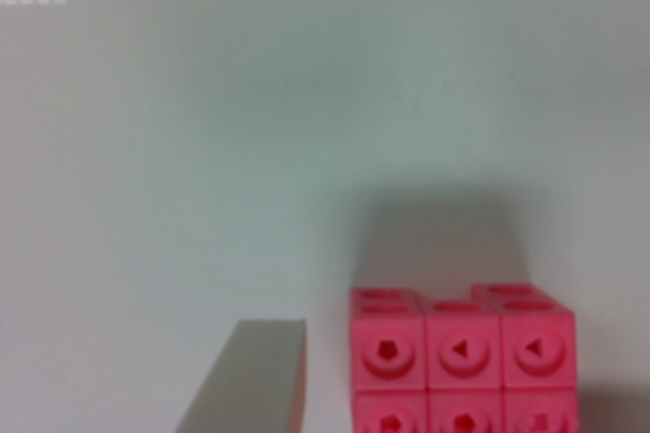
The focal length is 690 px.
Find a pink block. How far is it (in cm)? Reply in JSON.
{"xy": [386, 317], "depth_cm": 18.2}
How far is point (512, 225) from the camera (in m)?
0.218
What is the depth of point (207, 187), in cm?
21.7
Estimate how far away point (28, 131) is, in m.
0.216
